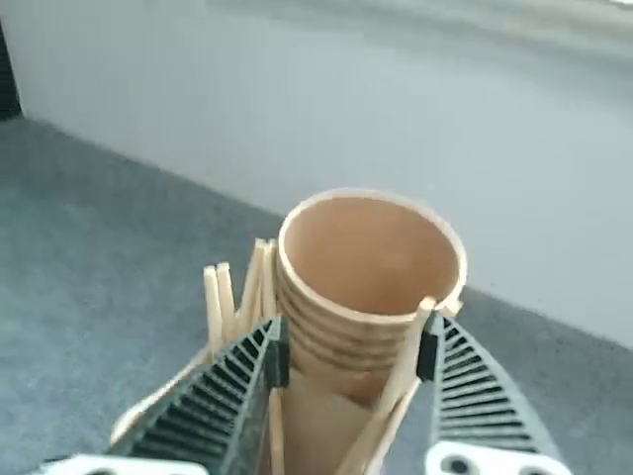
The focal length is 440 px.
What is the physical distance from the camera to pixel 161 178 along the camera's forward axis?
554mm

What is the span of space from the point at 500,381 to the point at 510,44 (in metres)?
0.325

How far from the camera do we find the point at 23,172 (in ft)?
1.706

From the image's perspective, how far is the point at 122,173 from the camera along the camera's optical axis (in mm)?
550

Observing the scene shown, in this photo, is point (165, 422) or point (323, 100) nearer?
point (165, 422)

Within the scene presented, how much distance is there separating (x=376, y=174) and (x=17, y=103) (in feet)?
1.781

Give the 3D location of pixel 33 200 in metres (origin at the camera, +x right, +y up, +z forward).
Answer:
(-0.318, 0.041, 0.482)

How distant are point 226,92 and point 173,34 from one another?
0.080m

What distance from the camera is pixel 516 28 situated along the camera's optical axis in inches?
12.88

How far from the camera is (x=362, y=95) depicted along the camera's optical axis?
41.9cm

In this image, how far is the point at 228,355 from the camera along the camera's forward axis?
0.349 ft

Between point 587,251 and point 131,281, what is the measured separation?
16.13 inches

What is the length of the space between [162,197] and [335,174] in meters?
0.208

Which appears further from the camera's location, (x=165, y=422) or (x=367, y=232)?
(x=367, y=232)

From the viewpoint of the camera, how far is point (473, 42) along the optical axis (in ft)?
1.160

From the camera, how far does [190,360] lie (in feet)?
1.140

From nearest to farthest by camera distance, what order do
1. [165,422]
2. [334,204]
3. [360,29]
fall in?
1. [165,422]
2. [334,204]
3. [360,29]

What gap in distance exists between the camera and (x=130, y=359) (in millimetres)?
340

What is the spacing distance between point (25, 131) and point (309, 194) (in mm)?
408

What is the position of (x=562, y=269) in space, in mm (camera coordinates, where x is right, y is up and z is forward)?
(217, -29, 417)

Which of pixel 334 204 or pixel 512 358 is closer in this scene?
pixel 334 204

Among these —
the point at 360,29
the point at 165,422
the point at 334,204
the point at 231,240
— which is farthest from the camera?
the point at 231,240

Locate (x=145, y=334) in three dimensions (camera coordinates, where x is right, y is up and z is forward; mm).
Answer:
(-147, -78, 361)
